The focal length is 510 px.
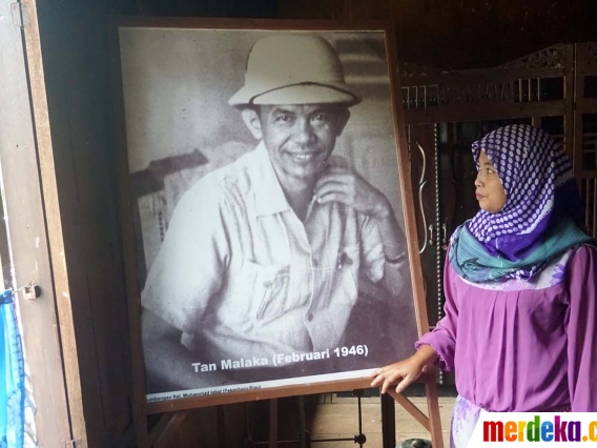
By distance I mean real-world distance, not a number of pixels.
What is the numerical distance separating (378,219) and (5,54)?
0.87 meters

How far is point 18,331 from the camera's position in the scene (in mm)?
1070

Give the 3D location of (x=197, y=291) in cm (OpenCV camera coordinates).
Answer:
(-23, 16, 119)

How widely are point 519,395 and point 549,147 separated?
1.78ft

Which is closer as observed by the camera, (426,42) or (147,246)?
(147,246)

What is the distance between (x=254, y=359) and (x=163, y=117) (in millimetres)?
594

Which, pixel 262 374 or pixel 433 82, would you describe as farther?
pixel 433 82

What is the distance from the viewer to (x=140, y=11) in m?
1.46

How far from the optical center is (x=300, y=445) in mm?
1657

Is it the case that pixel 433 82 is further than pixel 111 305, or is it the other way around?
pixel 433 82

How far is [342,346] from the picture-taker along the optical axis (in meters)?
1.25

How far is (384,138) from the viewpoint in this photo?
1267 mm

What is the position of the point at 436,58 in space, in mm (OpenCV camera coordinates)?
(742, -889, 2754)

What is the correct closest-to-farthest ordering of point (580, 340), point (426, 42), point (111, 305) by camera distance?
point (580, 340)
point (111, 305)
point (426, 42)

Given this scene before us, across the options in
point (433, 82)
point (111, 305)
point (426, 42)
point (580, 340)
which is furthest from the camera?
point (426, 42)

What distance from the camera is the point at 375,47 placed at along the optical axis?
1264mm

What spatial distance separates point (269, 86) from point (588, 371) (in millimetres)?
917

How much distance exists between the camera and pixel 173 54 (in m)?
1.15

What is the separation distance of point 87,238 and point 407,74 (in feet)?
5.01

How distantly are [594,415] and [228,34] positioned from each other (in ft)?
3.77

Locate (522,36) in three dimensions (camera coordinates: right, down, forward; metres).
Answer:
(1.19, -0.99, 2.71)

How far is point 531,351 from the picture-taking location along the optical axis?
1.09 meters

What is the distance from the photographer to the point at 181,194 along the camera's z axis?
117cm
